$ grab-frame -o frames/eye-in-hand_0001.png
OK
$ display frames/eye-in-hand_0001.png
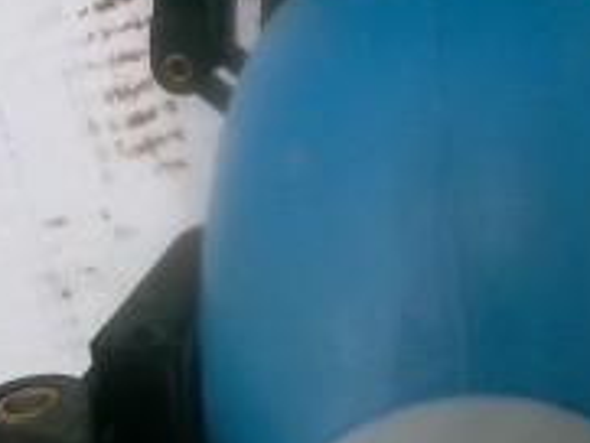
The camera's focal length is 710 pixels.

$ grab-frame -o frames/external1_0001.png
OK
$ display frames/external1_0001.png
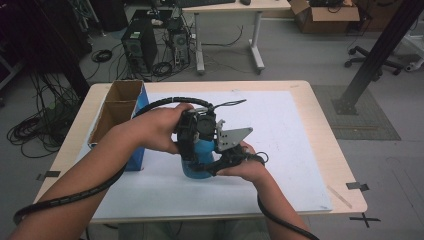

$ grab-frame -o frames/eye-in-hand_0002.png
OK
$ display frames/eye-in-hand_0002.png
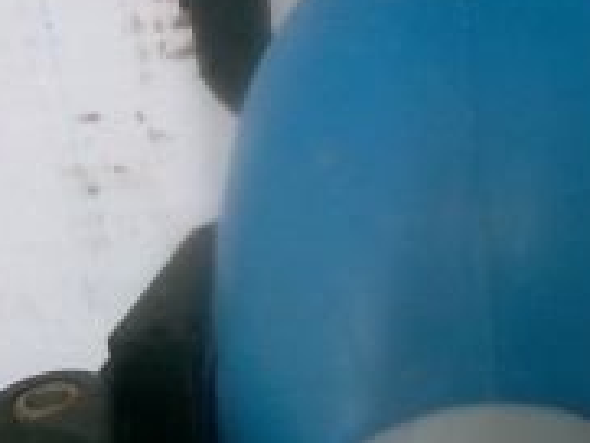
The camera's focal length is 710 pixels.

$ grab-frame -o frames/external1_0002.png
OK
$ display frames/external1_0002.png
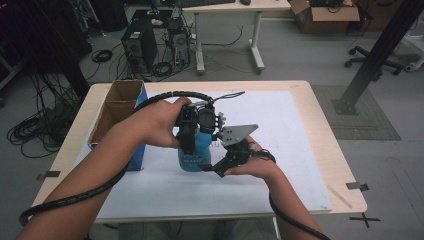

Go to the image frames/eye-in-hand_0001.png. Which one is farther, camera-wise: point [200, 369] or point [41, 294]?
point [41, 294]
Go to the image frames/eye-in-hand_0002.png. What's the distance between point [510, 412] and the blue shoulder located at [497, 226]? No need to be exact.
18 millimeters
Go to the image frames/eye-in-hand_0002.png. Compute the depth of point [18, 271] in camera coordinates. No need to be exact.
344 millimeters
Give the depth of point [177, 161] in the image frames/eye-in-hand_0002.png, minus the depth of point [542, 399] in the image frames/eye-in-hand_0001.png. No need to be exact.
243 millimeters
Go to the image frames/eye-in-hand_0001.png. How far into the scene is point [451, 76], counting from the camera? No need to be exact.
70 millimeters
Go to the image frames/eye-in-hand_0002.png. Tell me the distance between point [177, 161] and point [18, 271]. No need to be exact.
101 millimeters
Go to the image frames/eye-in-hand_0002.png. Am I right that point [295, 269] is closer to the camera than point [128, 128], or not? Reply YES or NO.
YES
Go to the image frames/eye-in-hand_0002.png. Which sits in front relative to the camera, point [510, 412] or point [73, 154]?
point [510, 412]
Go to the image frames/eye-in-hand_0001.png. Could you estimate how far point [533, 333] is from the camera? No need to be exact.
62 millimeters
